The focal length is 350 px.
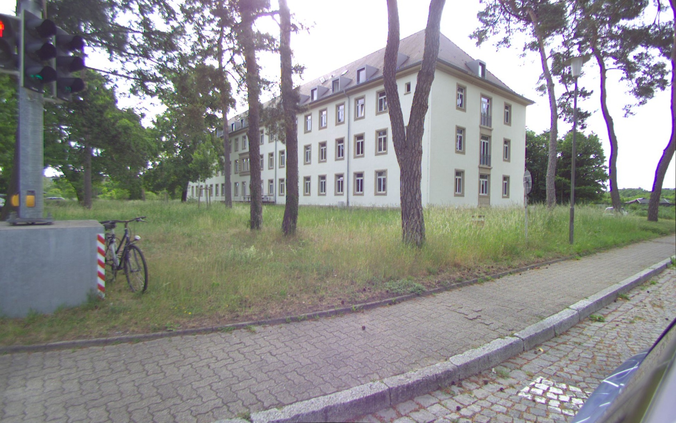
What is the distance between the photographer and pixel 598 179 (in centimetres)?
7030

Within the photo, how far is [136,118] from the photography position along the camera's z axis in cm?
1283

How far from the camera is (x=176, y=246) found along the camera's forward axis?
28.8ft

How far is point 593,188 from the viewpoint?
66999mm

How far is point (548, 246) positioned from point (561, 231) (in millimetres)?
3058

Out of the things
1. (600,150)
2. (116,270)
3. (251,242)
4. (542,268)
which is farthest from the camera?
(600,150)

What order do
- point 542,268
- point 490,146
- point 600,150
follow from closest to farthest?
point 542,268, point 490,146, point 600,150

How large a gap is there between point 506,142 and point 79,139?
115 ft

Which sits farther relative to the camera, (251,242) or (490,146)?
(490,146)

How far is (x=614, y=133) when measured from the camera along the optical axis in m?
28.0

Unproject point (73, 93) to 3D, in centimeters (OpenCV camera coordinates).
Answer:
(-326, -138, 439)

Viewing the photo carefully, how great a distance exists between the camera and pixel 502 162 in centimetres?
3401

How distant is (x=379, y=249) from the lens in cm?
671

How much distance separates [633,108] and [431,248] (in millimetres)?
27801

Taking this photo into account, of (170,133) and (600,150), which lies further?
(600,150)

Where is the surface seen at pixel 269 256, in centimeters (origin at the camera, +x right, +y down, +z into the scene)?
(-139, 102, 753)

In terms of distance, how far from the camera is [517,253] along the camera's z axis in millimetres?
8273

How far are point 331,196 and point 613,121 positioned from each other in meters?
25.0

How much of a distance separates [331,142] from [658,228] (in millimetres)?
26527

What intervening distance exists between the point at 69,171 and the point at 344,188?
93.7 ft

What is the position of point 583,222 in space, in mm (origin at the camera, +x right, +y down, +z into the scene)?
(9337, 549, 13027)

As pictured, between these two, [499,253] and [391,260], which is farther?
[499,253]

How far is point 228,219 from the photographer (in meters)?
18.7
